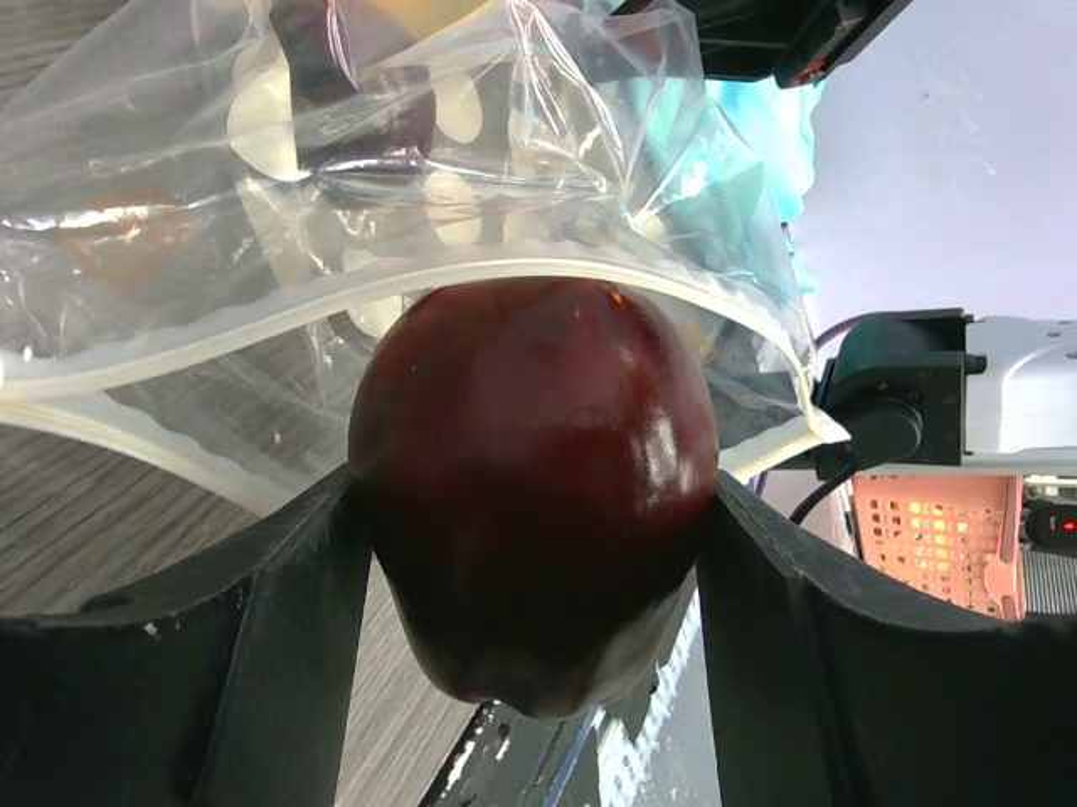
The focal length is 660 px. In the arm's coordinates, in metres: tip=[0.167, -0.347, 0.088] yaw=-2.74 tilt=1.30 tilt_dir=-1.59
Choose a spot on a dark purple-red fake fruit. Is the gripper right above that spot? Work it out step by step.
Dark purple-red fake fruit: pixel (532, 441)
Going straight down, the gripper lands at: (323, 491)
Offset right in the image ≈ -0.038 m (measured in the arm's xy plane; from this camera angle, the point appears right of the landing spot)
Offset up in the image ≈ 0.003 m
Image right, in the arm's axes = (cos(yaw), sin(yaw)) = (cos(-2.74), sin(-2.74)) = (-0.920, -0.391)
Image up, in the arm's axes = (-sin(yaw), cos(yaw)) = (0.391, -0.920)
Move = offset right × image right + offset up × image up = -0.038 × (-0.920, -0.391) + 0.003 × (0.391, -0.920) = (0.036, 0.012) m
Target = tip + move = (0.167, -0.347) + (0.036, 0.012) = (0.203, -0.335) m
Distance to move = √(0.036² + 0.012²) = 0.038 m
Lined up (within 0.02 m)? 0.038 ≥ 0.02, so no
